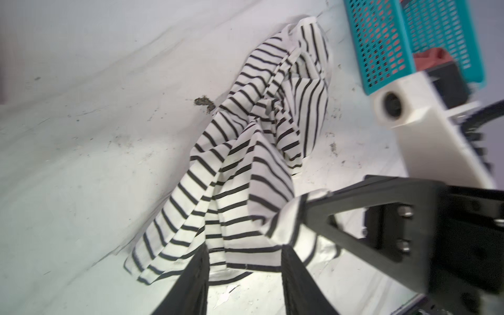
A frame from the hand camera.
Query: What advance is still needed to bring the fingertips level with the teal basket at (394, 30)? Measure in centimeters.
Result: 30.7cm.
Query: In its own camera frame, must the tool tip rise or drop to point straight at the teal basket?
Result: Up.
Query: For the teal basket, what's the left/right correction for the gripper? Measure in centimeters.
Result: Right: 25.7cm.
